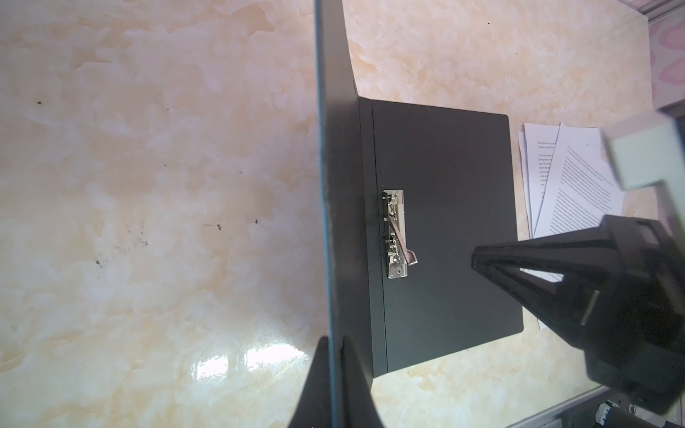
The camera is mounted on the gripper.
the glossy desk at (237, 363) camera depth - 23.1 centimeters
3D distance between point (465, 381) and point (84, 68) - 52.3 centimeters
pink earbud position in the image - Can't see any pink earbud
